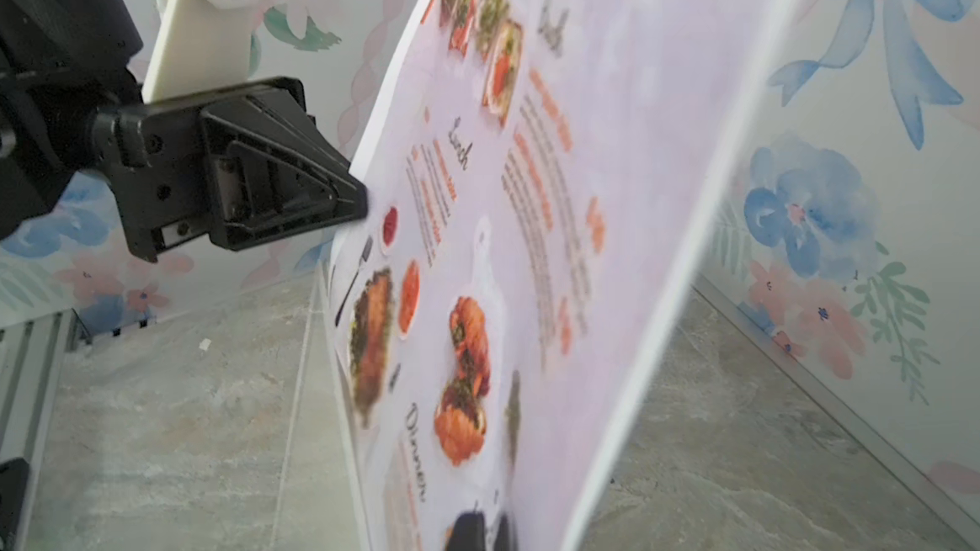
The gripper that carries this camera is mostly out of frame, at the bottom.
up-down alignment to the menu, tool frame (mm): up: 7
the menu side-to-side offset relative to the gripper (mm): left: 7
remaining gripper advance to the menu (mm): 20
